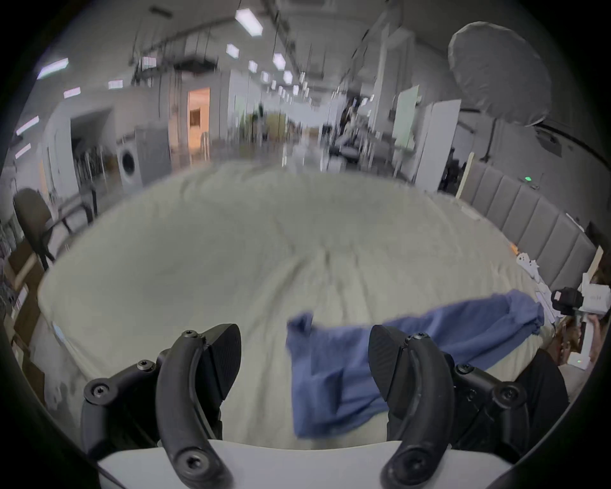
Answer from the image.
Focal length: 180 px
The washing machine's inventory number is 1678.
Q1. Where along the depth axis is the point at (346, 371), counting from the camera, in cm? Answer in a sentence.
A1. I'd estimate 18cm.

Q2. From this vantage point, how far off is the point at (221, 222), in cm? Tell me briefly.
A2. Estimated at 42cm.

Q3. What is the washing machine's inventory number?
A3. The washing machine's inventory number is 1678.

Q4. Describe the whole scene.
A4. A black two-jawed gripper reaches over a bed covered with a pale green sheet, where a crumpled blue cloth lies near the front. A grey padded headboard is on the right, with a large round panel on a stand behind it. Beyond the bed is a long indoor space with ceiling lights, a front-loading washing machine and a chair on the left.

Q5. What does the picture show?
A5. It shows a robot gripper over a pale green bed with a crumpled blue cloth on it, in a large indoor workspace.

